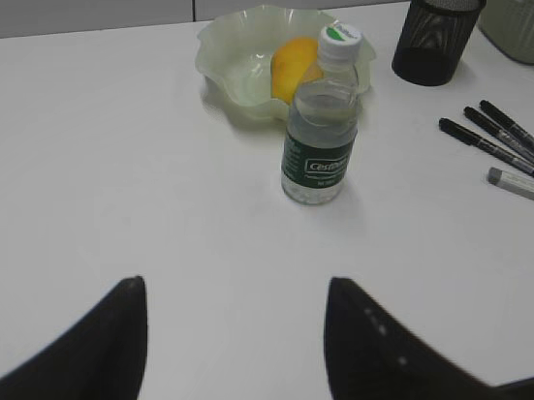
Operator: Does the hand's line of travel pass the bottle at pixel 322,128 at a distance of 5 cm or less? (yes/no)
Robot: no
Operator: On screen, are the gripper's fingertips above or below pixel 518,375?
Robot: above
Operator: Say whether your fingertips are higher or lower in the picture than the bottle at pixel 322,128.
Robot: lower
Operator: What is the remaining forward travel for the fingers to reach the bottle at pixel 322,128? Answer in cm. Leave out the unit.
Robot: 28.4
